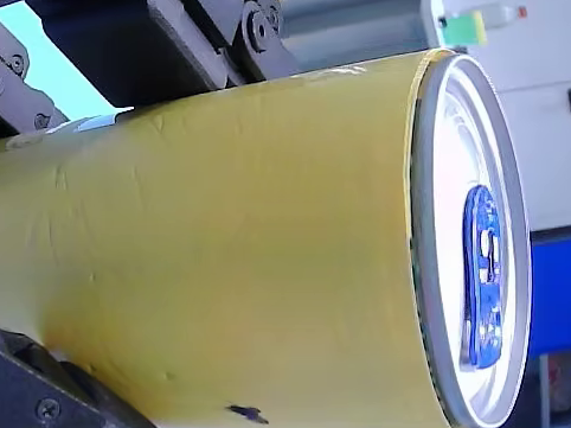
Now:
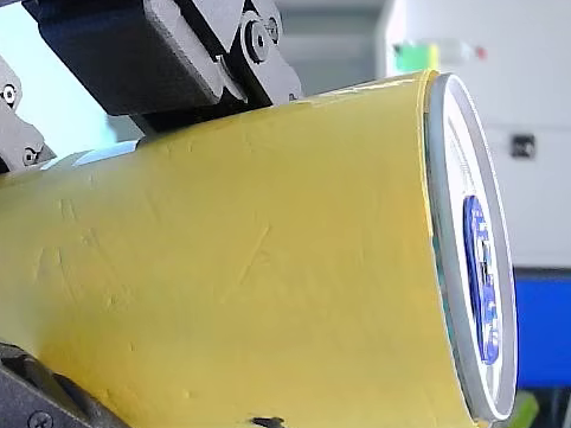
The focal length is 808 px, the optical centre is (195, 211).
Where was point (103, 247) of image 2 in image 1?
moved
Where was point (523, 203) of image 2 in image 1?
out of view
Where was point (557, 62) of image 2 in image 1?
out of view
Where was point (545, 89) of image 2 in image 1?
out of view
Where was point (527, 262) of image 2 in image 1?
out of view
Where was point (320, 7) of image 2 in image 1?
out of view
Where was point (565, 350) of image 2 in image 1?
out of view
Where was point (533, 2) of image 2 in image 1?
out of view
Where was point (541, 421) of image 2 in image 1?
out of view
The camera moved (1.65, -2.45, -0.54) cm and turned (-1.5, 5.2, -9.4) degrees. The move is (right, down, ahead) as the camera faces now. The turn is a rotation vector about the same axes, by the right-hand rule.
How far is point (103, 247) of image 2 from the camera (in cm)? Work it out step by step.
Same point in image 1: it moved, so can't triangulate
Estimated depth ≈ 11.0 cm
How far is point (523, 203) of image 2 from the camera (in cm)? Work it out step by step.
Same point in image 1: out of view, so can't triangulate
Estimated depth ≈ 247.5 cm
